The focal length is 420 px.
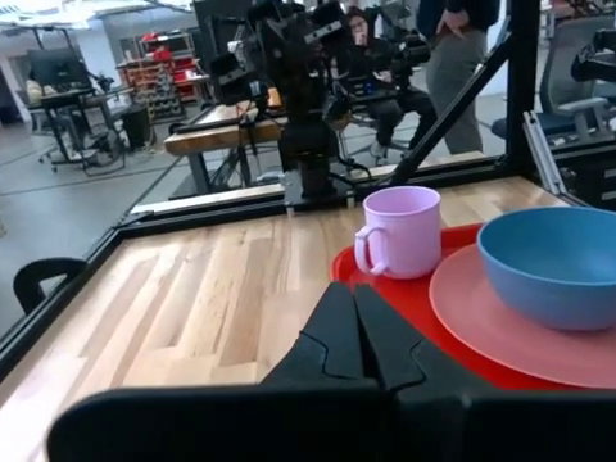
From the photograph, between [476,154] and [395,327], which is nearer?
[395,327]

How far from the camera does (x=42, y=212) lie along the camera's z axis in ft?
12.793

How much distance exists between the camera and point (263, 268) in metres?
0.572

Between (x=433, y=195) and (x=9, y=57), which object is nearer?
(x=433, y=195)

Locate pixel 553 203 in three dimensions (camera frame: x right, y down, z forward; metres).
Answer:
(0.364, -0.041, 0.600)

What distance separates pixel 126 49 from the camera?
499.5 cm

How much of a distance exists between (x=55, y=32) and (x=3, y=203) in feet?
6.711

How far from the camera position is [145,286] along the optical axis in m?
0.582

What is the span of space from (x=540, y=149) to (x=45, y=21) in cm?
563.8

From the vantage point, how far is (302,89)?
0.590m

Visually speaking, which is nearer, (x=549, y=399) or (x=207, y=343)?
(x=549, y=399)

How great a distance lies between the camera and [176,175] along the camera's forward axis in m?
4.240

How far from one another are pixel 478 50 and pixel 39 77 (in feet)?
15.632

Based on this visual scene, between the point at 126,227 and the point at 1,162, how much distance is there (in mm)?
5946

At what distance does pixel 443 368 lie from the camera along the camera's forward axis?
63 millimetres

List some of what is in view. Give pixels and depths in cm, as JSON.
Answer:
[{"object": "mug", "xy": [402, 231], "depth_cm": 44.2}]

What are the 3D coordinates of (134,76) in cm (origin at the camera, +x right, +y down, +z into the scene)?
(-207.7, -185.1, 502.6)

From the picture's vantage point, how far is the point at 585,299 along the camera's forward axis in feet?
1.014
